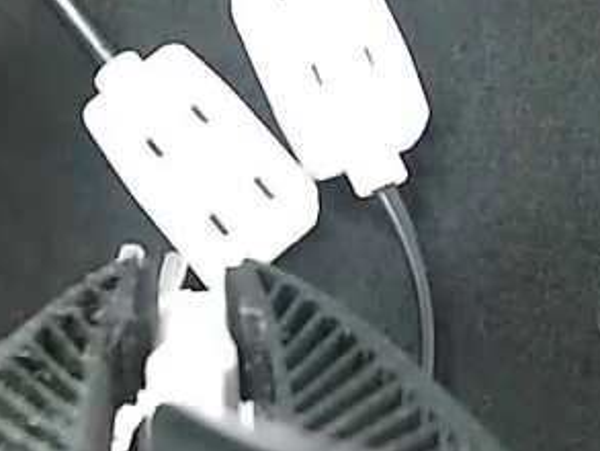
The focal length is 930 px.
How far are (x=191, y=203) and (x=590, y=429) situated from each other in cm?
9.4

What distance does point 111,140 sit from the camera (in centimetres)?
18.8

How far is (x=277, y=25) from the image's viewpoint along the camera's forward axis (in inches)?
7.70

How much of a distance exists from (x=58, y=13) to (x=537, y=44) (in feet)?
0.37

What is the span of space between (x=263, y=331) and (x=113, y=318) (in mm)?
20

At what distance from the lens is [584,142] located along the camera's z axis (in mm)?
209

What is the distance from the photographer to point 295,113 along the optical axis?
196mm

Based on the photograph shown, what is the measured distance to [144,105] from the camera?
0.620 feet

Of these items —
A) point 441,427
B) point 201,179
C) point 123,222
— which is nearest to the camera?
point 441,427

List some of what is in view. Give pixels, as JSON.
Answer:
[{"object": "white plug", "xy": [195, 359]}]

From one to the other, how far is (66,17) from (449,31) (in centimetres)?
8.9

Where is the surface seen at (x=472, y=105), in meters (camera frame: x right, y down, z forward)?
(0.039, -0.027, 0.211)

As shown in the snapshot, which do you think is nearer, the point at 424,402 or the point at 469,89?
the point at 424,402

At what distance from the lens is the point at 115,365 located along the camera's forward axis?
0.12 metres

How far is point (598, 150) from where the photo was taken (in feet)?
0.69

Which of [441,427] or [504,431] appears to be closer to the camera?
[441,427]

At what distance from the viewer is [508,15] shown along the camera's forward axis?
0.21m

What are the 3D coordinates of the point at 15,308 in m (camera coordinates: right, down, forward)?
(-0.062, 0.018, 0.201)
